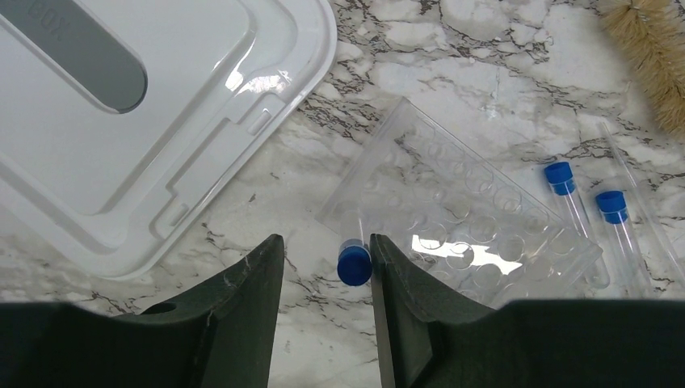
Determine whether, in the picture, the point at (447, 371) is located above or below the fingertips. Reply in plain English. The point at (447, 371) appears below the fingertips in the picture.
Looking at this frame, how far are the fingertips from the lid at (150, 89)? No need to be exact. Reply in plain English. From the end effector fingertips to the lid at (150, 89) it is 0.13 meters.
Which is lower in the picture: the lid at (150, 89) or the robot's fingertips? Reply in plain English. In the picture, the robot's fingertips appear lower than the lid at (150, 89).
